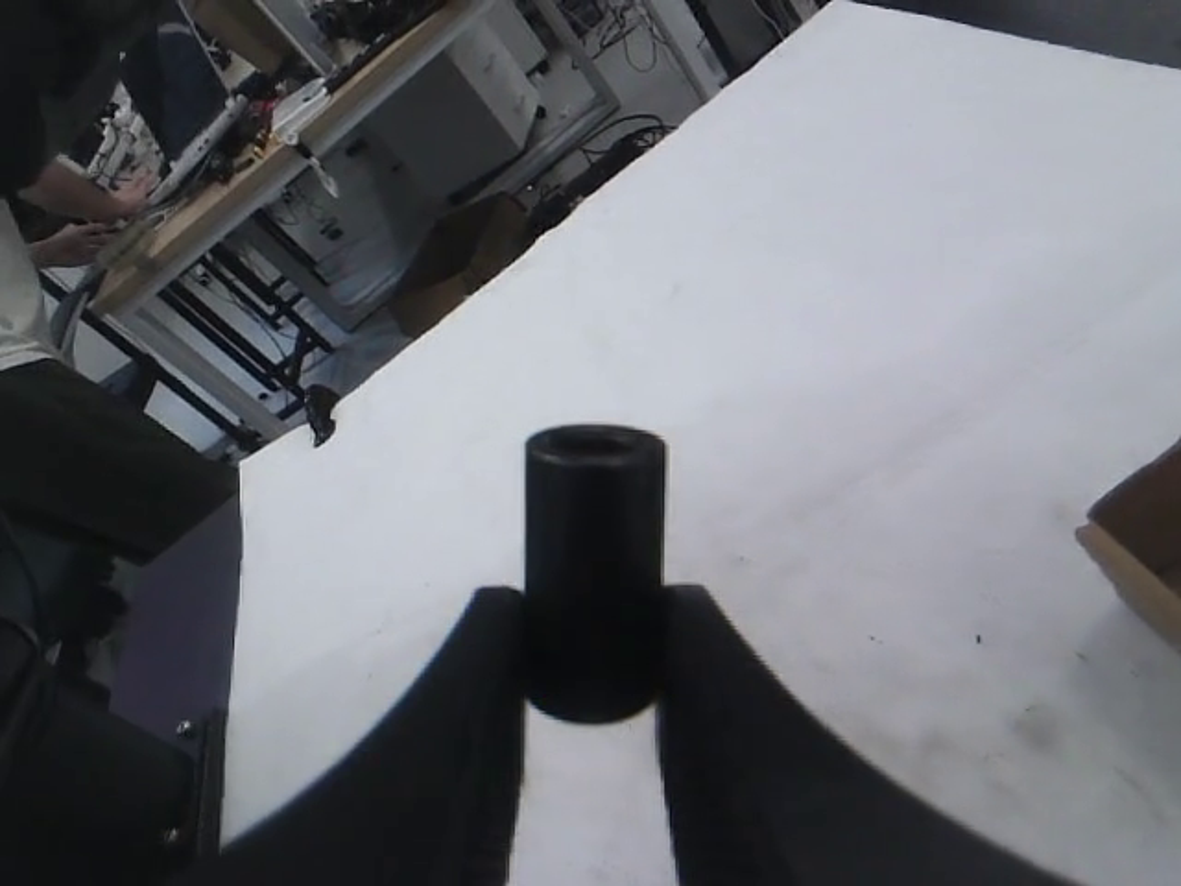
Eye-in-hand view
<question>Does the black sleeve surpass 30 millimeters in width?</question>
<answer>no</answer>
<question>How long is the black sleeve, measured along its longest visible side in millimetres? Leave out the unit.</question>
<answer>36</answer>
